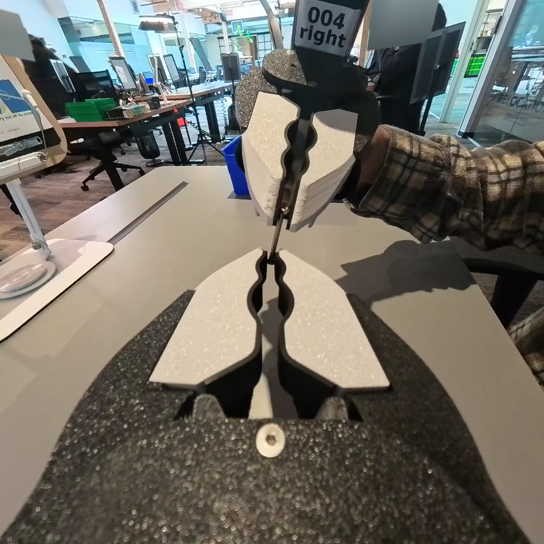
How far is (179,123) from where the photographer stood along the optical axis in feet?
14.493

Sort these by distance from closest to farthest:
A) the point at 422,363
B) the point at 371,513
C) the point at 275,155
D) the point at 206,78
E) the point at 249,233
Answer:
1. the point at 371,513
2. the point at 422,363
3. the point at 275,155
4. the point at 249,233
5. the point at 206,78

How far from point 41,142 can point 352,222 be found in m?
0.509

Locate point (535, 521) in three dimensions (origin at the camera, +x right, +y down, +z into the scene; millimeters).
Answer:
(170, 161, 158)

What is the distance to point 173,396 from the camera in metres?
0.061

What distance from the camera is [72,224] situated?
532mm

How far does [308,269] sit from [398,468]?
7.4 centimetres

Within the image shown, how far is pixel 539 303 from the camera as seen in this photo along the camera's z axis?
1.056 m

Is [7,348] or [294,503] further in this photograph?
[7,348]

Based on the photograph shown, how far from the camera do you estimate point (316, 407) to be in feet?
0.233

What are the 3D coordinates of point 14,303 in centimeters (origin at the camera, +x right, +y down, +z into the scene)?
(-36.3, 4.3, 35.0)

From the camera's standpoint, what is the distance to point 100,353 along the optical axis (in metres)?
0.280

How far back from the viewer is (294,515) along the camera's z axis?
0.133 ft

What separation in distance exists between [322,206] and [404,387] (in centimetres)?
9.0

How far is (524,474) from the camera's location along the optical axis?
17.6 centimetres

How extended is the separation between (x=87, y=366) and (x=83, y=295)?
132 millimetres

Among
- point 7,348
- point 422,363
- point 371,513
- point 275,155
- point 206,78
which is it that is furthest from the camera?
point 206,78

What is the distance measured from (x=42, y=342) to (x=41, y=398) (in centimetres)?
8.1

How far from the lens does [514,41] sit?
8.729 feet

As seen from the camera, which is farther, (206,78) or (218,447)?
(206,78)

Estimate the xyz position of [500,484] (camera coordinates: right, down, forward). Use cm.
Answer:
(16.2, 14.9, 17.3)

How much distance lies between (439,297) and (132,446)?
35.2 cm
